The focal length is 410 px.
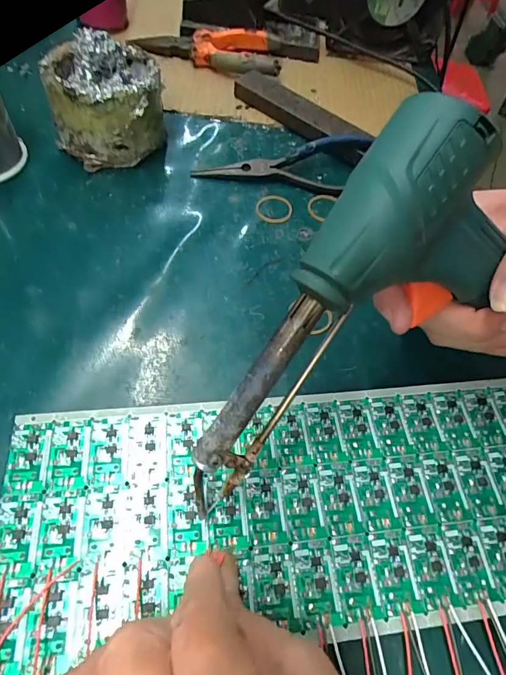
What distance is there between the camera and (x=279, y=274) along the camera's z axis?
29.5 cm

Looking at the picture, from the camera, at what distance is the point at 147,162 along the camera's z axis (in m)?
0.343

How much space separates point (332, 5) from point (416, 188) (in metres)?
0.528

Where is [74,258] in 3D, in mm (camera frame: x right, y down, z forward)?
(-124, -55, 285)

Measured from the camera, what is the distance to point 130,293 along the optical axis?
27.6 centimetres

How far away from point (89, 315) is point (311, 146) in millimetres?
228

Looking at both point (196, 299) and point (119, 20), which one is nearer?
point (196, 299)

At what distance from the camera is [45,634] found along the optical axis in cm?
17.0

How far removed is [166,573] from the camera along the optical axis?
18.4 centimetres

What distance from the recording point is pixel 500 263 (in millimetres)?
187

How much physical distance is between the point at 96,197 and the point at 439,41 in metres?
0.450

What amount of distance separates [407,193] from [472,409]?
5.91 inches

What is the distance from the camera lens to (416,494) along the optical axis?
21.1cm

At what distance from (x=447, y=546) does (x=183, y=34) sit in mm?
516

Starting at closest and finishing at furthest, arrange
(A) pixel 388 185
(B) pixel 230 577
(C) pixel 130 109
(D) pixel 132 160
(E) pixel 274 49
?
(A) pixel 388 185 < (B) pixel 230 577 < (C) pixel 130 109 < (D) pixel 132 160 < (E) pixel 274 49

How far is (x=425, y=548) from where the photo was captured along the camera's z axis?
0.200m

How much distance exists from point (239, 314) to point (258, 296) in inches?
0.79

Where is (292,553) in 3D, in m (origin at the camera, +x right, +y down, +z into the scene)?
(0.019, 0.102, 0.193)

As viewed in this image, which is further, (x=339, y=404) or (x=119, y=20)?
(x=119, y=20)

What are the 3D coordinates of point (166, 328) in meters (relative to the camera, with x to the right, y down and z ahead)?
(-0.056, -0.006, 0.264)

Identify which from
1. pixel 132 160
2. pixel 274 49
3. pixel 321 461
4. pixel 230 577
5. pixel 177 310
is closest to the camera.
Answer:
pixel 230 577

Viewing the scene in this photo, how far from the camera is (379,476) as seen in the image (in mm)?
215

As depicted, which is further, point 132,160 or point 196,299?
point 132,160
